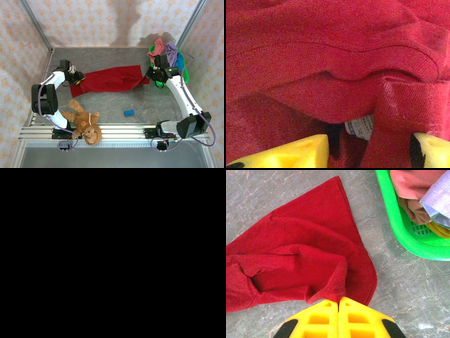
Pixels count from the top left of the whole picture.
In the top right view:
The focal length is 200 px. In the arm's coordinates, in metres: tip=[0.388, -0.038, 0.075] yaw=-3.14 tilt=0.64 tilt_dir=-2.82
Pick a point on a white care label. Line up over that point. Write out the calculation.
White care label: at (361, 127)
Spot straight below the gripper: (349, 126)
Offset right in the image ≈ 0.006 m
Offset up in the image ≈ -0.002 m
Image right, in the arm's axes = (cos(yaw), sin(yaw)) = (cos(-3.14), sin(-3.14)) = (-1.000, -0.002)
Image up, in the arm's axes = (-sin(yaw), cos(yaw)) = (0.002, -1.000)
Move = offset right × image right + offset up × image up = 0.006 × (-1.000, -0.002) + (-0.002) × (0.002, -1.000) = (-0.006, 0.002) m
Goal = tip + move = (0.388, -0.038) + (-0.006, 0.002) = (0.382, -0.036) m
Distance to move = √((-0.006)² + 0.002²) = 0.006 m
Lined up before the move (within 0.02 m)? 0.006 < 0.02, so yes
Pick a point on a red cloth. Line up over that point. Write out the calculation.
Red cloth: at (333, 23)
Spot straight below the gripper: (349, 126)
Offset right in the image ≈ 0.001 m
Offset up in the image ≈ 0.054 m
Image right, in the arm's axes = (cos(yaw), sin(yaw)) = (cos(-3.14), sin(-3.14)) = (-1.000, -0.002)
Image up, in the arm's axes = (-sin(yaw), cos(yaw)) = (0.002, -1.000)
Move = offset right × image right + offset up × image up = 0.001 × (-1.000, -0.002) + 0.054 × (0.002, -1.000) = (-0.001, -0.054) m
Goal = tip + move = (0.388, -0.038) + (-0.001, -0.054) = (0.387, -0.092) m
Distance to move = √((-0.001)² + (-0.054)²) = 0.054 m
Lined up before the move (within 0.02 m)? 0.054 ≥ 0.02, so no
